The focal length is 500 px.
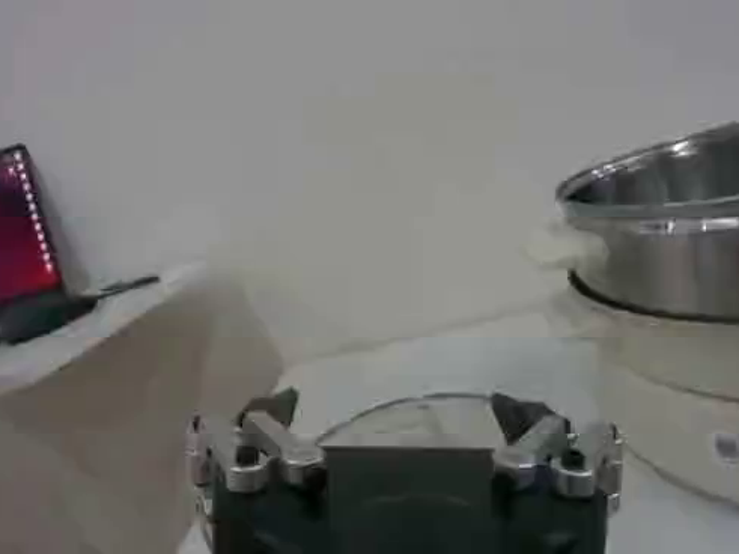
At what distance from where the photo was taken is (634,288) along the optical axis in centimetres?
32.1

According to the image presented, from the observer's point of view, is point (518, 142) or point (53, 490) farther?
point (53, 490)

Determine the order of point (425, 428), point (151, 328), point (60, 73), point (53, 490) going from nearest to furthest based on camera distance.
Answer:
point (425, 428) < point (60, 73) < point (151, 328) < point (53, 490)

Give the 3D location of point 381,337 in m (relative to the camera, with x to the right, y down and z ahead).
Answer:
(0.020, 0.098, 0.798)

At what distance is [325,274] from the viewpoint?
776mm

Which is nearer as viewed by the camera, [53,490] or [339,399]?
[339,399]

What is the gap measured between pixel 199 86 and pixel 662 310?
2.145 ft

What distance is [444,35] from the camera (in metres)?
0.646

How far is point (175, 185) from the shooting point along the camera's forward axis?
2.485 feet

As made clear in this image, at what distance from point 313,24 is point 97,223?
45.8cm

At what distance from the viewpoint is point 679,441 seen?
34.2 cm

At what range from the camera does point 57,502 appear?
3.293 feet

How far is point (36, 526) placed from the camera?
1033mm

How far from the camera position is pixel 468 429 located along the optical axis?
522 mm

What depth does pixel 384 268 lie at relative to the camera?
760mm

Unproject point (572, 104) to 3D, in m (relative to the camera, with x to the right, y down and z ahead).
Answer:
(0.268, -0.227, 0.651)

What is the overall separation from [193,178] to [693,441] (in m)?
0.692

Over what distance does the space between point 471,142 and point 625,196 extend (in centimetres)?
25.7

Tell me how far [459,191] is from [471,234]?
0.064 meters

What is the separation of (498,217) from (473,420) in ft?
1.011

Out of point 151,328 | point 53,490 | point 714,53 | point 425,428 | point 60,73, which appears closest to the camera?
point 425,428

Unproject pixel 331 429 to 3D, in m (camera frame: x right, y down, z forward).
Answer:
(-0.046, 0.187, 0.607)

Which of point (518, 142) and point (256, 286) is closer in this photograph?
point (518, 142)
